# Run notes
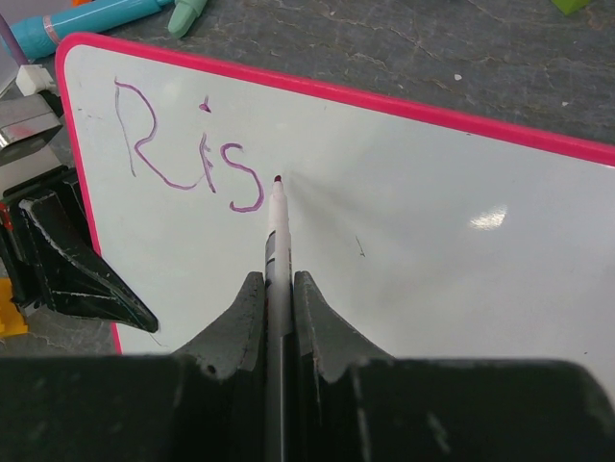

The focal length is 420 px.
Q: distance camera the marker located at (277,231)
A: Approx. 156 mm.
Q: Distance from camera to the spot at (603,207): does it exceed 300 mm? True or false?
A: False.
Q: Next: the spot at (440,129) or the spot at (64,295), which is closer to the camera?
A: The spot at (440,129).
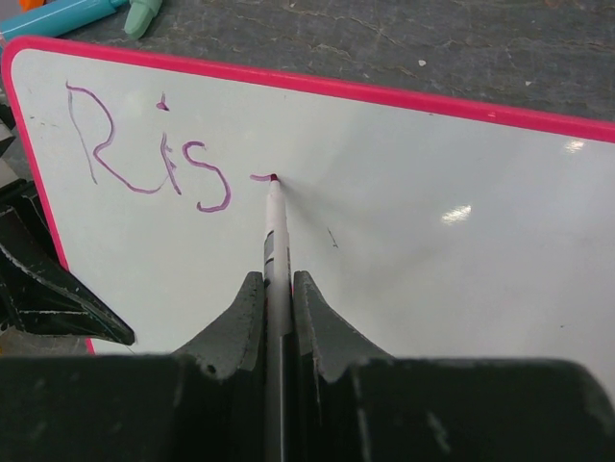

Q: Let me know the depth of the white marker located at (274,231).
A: Approx. 156 mm.
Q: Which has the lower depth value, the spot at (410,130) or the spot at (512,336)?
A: The spot at (410,130).
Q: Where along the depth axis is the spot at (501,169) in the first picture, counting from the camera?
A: Approx. 159 mm.
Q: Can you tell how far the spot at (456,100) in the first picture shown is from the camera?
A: Approx. 410 mm.
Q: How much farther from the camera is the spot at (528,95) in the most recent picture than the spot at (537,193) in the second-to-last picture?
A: 231 mm.
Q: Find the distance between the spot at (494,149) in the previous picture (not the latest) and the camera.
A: Approx. 157 mm.
